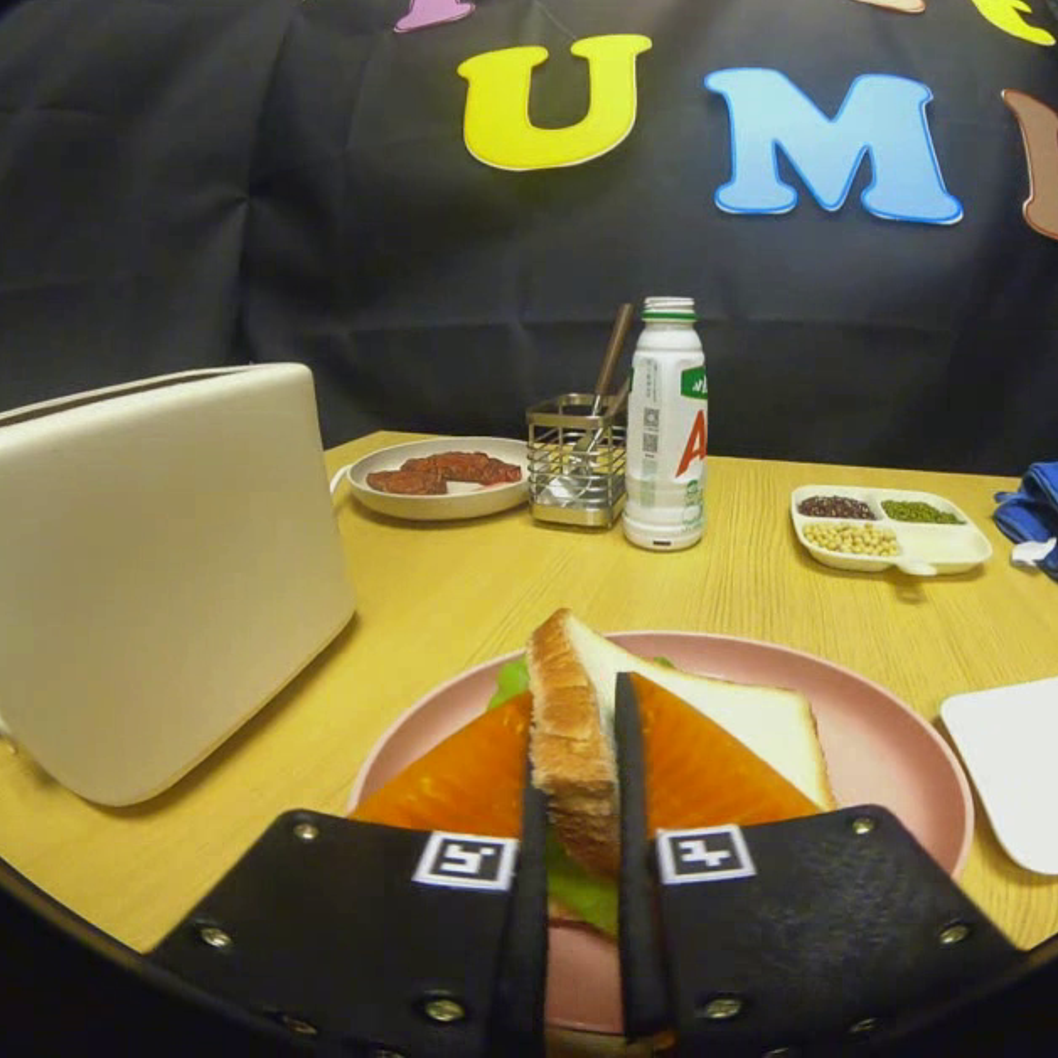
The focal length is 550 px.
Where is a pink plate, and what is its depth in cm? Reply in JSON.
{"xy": [900, 740], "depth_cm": 17.6}
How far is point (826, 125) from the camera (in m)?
0.577
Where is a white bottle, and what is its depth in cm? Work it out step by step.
Position in the image: (666, 428)
Edges: (625, 422), (705, 424)
Size in the image = sqrt((705 - 625)^2 + (424 - 422)^2) = 80 px
Real size: about 5.8 cm
Distance = focal length * real size / size in the image = 550 * 5.8 / 80 = 39.9 cm
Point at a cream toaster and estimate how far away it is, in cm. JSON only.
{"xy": [128, 568], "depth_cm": 14.0}
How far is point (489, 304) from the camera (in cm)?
76.9
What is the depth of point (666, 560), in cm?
39.7
